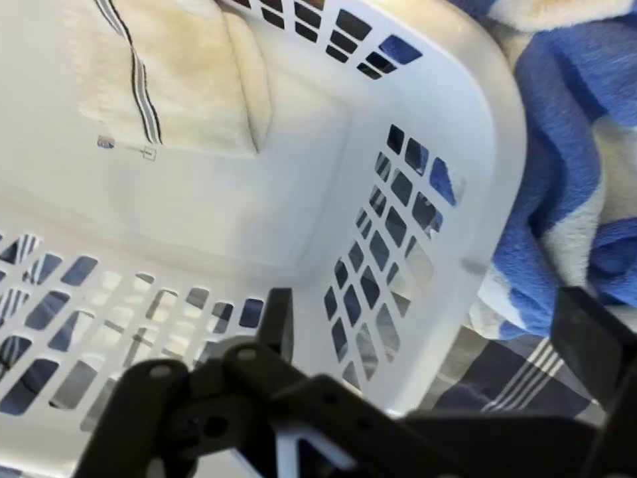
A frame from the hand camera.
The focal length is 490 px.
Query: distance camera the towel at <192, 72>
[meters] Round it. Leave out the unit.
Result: 0.47
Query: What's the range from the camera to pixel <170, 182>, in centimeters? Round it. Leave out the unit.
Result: 55
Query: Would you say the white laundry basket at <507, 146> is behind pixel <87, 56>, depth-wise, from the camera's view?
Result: nope
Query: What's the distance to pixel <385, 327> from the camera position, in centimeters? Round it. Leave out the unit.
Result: 39
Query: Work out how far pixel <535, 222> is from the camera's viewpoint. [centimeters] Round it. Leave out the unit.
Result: 31
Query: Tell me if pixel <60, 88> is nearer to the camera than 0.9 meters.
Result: yep
